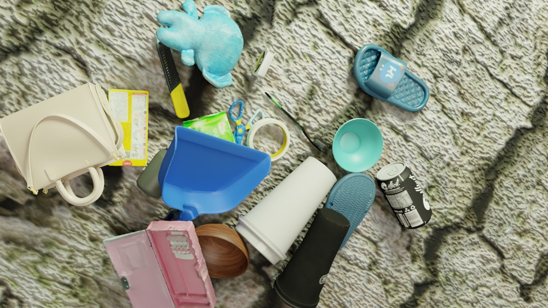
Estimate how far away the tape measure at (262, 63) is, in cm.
89.8
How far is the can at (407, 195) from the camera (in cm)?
101.2
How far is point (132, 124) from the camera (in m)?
0.858
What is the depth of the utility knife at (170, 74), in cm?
87.9
